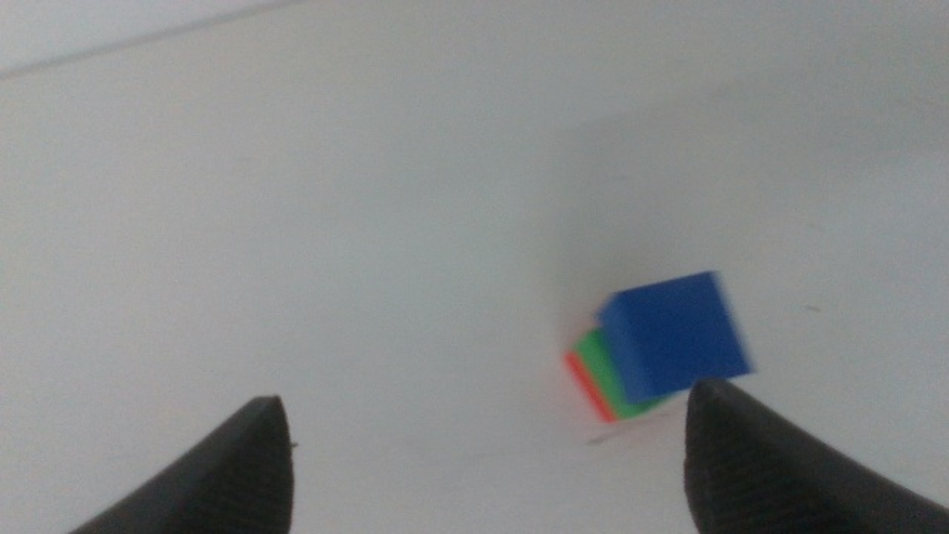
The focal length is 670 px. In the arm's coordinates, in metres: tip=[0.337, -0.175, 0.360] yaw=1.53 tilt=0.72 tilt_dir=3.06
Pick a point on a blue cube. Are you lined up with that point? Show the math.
Blue cube: pixel (675, 334)
Spot straight below the gripper: (477, 485)
Gap right in the image ≈ 0.096 m
Gap up in the image ≈ 0.061 m
Image right, in the arm's axes = (cos(yaw), sin(yaw)) = (cos(1.53), sin(1.53)) = (0.041, 0.999)
Image up, in the arm's axes = (-sin(yaw), cos(yaw)) = (-0.999, 0.041)
Move = gap right × image right + gap up × image up = 0.096 × (0.041, 0.999) + 0.061 × (-0.999, 0.041) = (-0.057, 0.098) m
New position = tip + move = (0.337, -0.175) + (-0.057, 0.098) = (0.280, -0.077) m
Distance to move = √((-0.057)² + 0.098²) = 0.113 m
Lined up (within 0.02 m)? 0.113 ≥ 0.02, so no
